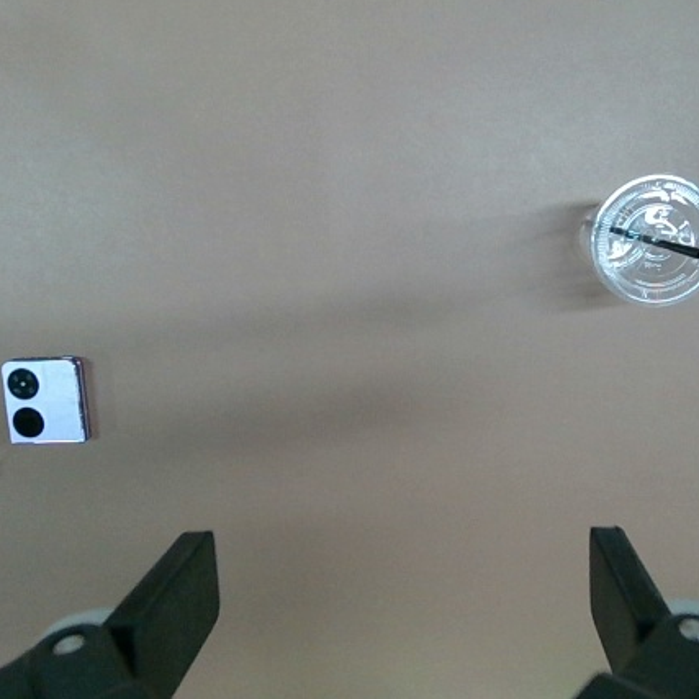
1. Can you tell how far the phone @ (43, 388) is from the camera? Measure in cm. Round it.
62 cm.
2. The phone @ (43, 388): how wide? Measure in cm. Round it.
8 cm.
